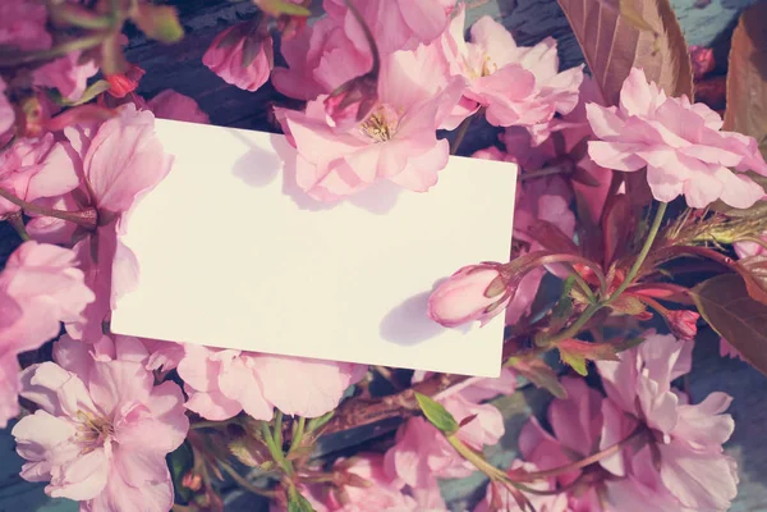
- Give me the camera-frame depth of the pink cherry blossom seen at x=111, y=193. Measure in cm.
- 22.4 cm
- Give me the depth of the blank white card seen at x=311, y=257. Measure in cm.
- 23.7 cm
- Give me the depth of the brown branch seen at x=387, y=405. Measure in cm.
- 28.5 cm
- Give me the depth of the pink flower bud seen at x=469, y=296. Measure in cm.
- 22.5 cm
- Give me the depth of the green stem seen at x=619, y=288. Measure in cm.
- 23.6 cm
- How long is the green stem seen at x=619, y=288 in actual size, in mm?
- 43 mm
